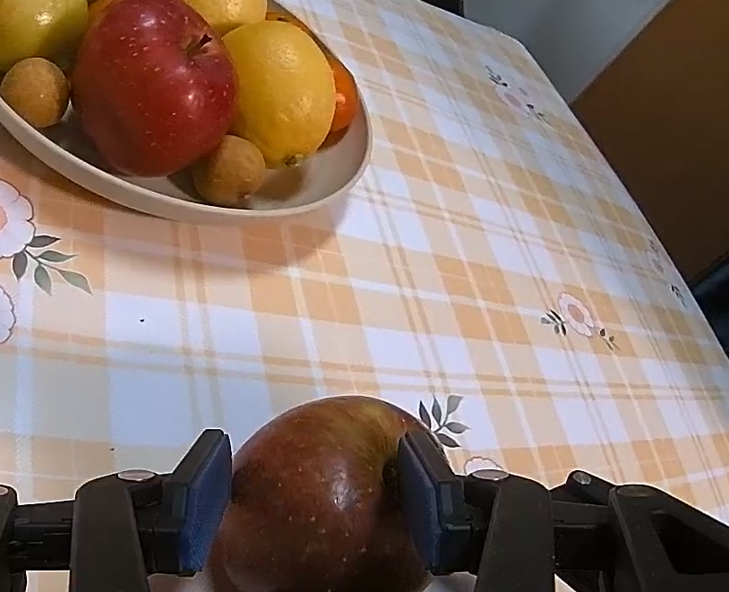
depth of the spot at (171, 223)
approximately 0.244 metres
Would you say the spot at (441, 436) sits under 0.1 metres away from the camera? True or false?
false
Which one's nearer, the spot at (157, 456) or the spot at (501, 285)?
the spot at (157, 456)
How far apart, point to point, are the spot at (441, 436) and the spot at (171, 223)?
approximately 0.133 metres
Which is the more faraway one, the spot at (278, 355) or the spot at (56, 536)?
the spot at (278, 355)
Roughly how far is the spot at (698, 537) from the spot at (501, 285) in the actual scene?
approximately 0.269 metres
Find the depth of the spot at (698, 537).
approximately 0.081 metres
